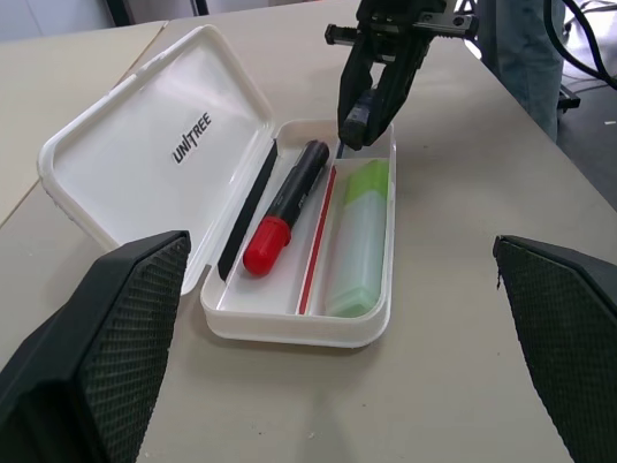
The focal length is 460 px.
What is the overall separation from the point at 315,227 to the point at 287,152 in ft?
0.33

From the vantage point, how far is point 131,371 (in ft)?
0.23

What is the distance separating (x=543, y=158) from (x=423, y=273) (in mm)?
133

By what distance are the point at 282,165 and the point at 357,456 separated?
0.20 metres

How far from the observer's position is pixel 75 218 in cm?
18.2

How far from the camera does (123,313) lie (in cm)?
6.9

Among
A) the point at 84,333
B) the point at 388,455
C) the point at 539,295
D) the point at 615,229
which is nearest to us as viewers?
the point at 84,333

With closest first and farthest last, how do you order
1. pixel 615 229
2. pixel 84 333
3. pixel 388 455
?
1. pixel 84 333
2. pixel 388 455
3. pixel 615 229

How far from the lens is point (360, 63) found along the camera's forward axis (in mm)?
283

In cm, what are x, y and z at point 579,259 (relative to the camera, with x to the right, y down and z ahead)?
(4.6, 0.5, 7.7)

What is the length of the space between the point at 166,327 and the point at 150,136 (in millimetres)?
171

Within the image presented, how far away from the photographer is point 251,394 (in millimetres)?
189

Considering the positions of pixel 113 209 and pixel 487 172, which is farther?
pixel 487 172

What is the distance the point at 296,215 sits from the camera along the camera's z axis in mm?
265

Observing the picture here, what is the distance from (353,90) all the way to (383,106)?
0.02 meters

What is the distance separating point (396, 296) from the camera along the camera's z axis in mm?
221

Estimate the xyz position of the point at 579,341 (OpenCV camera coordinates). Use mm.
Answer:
(43, 18, 72)

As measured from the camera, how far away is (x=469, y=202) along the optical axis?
26.7 cm

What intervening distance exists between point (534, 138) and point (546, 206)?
82 millimetres

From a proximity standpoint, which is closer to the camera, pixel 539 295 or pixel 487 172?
pixel 539 295

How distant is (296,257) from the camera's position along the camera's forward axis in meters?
0.25

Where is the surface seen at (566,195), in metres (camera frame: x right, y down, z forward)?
(0.149, -0.021, 0.260)
